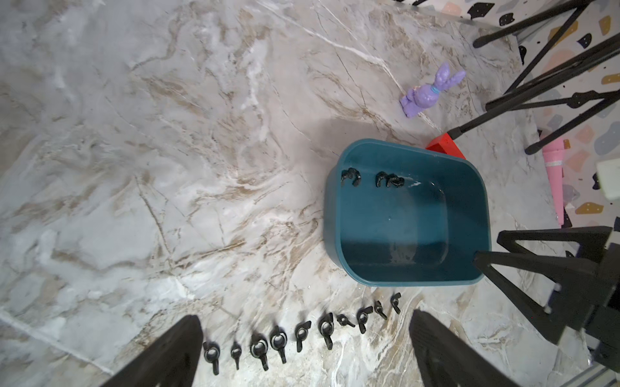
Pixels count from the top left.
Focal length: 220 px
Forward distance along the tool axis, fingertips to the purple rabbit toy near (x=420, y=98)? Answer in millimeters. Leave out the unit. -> 303
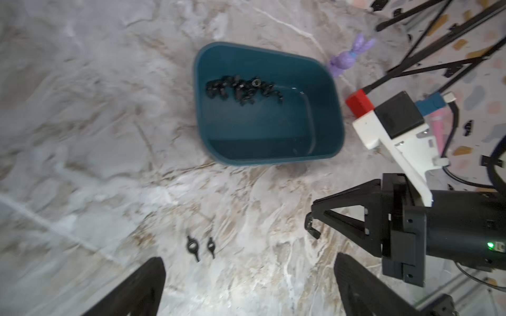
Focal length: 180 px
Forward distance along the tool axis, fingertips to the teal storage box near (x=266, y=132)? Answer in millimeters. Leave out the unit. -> 244
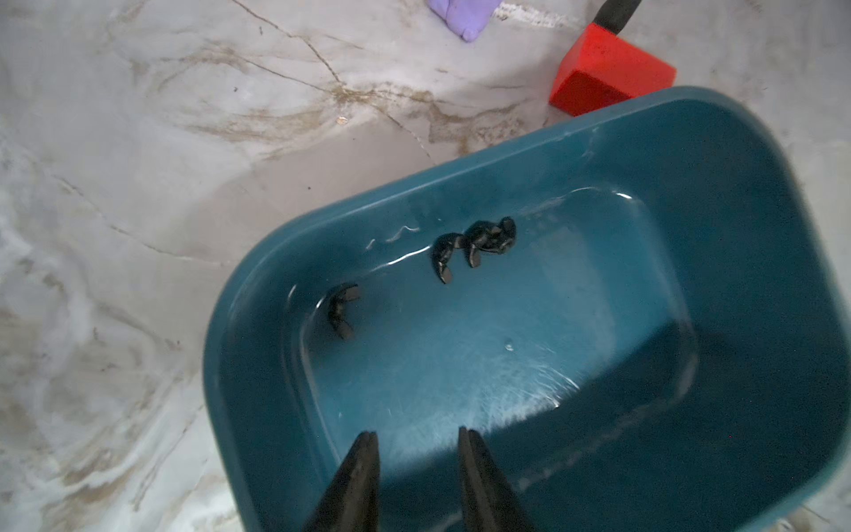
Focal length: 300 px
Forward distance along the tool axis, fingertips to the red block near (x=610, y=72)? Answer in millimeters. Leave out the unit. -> 128
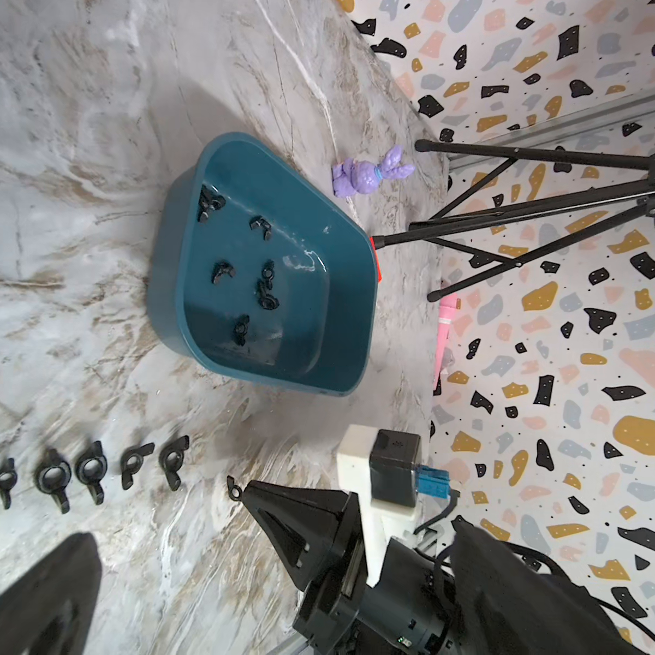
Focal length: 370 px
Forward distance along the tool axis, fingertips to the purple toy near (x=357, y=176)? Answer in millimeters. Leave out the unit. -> 391
